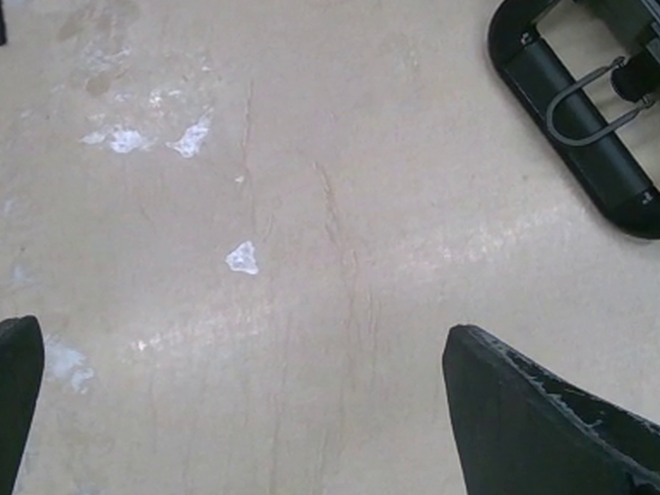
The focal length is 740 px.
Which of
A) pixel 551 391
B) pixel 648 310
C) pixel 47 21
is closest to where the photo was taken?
pixel 551 391

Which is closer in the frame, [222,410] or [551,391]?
[551,391]

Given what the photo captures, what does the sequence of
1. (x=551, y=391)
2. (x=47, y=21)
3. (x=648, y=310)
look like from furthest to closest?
(x=47, y=21), (x=648, y=310), (x=551, y=391)

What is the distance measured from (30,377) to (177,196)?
0.26 meters

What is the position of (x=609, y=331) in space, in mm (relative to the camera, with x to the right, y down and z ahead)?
(135, 40, 372)

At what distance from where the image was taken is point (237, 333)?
0.38 m

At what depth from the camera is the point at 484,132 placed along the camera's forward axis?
1.254ft

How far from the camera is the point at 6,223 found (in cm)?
39.4

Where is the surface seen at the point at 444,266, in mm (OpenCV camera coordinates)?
(57, 9, 379)

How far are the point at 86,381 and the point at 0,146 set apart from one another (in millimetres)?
139

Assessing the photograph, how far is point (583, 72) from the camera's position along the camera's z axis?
38.1cm

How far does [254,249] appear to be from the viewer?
15.16 inches

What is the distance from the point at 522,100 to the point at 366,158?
82 mm

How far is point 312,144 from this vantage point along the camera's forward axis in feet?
1.27

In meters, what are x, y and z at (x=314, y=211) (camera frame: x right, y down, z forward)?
(-0.009, -0.019, 0.385)

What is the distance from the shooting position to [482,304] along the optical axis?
0.38 meters

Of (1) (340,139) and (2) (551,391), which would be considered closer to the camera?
(2) (551,391)

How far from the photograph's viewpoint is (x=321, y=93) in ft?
1.28

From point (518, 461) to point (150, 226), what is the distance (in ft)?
1.02

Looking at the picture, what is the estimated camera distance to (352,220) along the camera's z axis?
383mm

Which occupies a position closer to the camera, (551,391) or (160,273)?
(551,391)

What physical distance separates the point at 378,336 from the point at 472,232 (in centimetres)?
7.1

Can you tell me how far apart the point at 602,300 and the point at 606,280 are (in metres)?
0.01
